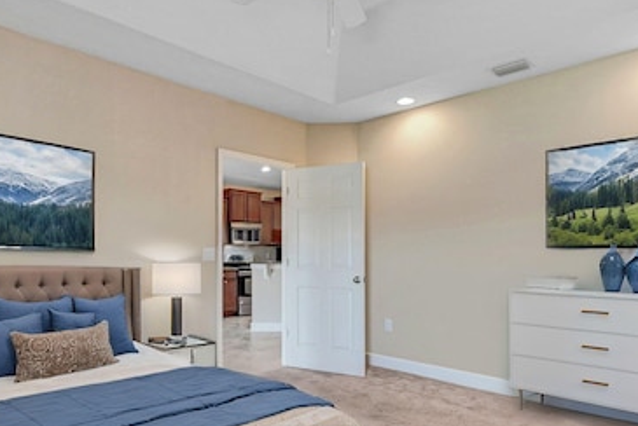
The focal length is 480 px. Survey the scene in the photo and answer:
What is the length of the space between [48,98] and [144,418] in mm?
2534

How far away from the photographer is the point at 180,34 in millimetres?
3344

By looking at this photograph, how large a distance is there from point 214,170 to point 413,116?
203 centimetres

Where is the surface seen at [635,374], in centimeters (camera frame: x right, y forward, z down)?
(206, 311, 106)

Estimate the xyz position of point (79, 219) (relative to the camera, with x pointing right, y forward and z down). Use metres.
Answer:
(-1.75, 3.50, 0.05)

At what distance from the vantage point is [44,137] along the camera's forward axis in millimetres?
3361

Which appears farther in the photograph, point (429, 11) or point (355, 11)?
point (429, 11)

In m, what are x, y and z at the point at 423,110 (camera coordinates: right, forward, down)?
(1.02, 4.80, -0.99)

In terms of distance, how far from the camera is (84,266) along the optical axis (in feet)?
11.5

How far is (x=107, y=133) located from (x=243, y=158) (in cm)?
135

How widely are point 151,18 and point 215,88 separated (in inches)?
44.3

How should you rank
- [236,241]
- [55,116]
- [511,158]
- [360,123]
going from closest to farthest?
[55,116]
[511,158]
[360,123]
[236,241]

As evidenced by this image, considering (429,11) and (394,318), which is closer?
(429,11)

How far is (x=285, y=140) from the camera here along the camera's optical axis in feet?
17.1

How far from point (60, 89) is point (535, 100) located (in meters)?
3.68

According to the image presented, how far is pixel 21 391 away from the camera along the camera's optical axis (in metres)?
2.21

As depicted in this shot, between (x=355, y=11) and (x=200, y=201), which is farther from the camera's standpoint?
(x=200, y=201)

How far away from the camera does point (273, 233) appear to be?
9.57m

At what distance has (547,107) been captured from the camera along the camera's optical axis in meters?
3.99

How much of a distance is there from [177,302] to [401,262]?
2250 mm

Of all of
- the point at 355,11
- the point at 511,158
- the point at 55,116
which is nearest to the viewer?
the point at 355,11

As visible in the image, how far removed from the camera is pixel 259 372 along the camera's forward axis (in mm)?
4747

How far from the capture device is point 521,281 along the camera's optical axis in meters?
4.02
